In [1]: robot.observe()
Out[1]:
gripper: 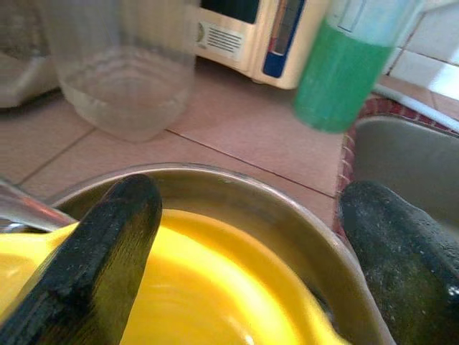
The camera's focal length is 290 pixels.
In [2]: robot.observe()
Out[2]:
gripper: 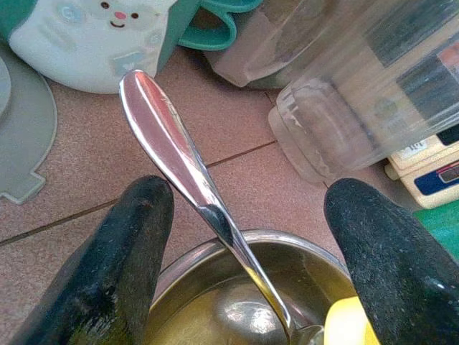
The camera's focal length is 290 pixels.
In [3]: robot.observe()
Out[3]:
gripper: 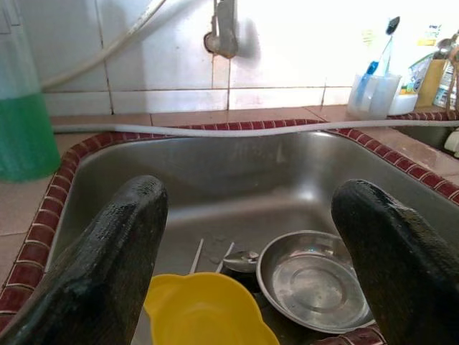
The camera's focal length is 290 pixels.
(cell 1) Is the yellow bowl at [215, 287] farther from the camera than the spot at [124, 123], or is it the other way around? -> That would be the spot at [124, 123].
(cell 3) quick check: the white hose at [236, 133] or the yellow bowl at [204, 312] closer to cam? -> The yellow bowl is the nearer one.
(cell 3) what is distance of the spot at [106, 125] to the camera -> Looks like 393 millimeters.
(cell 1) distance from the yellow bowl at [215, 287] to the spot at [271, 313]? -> The distance is about 27 millimeters.
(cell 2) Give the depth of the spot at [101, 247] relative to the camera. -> 61 millimeters, roughly.
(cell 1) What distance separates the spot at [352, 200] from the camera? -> Roughly 89 millimeters from the viewpoint.
